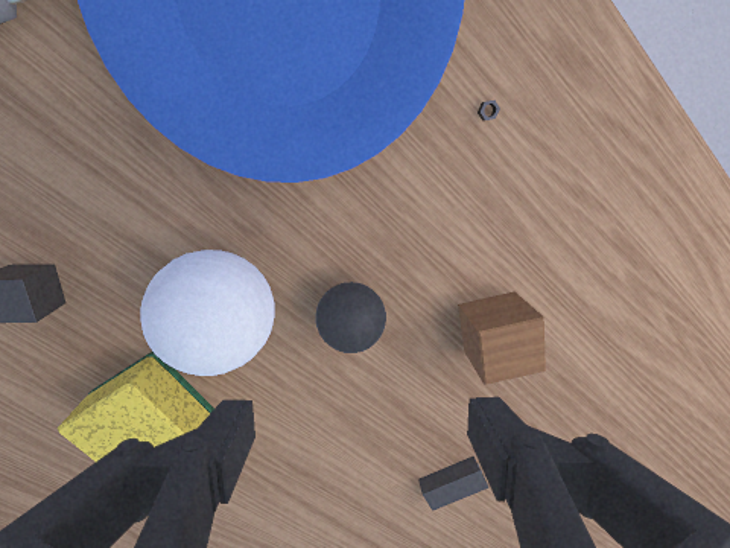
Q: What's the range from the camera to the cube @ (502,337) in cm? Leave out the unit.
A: 22.1
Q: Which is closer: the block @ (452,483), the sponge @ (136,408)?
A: sponge
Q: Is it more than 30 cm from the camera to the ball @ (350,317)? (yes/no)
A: No.
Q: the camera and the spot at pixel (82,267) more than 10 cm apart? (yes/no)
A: Yes.
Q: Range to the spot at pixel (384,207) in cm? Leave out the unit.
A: 22.7
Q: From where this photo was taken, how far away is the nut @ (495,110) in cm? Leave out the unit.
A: 20.9
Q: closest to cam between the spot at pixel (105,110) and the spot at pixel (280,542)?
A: spot at pixel (105,110)
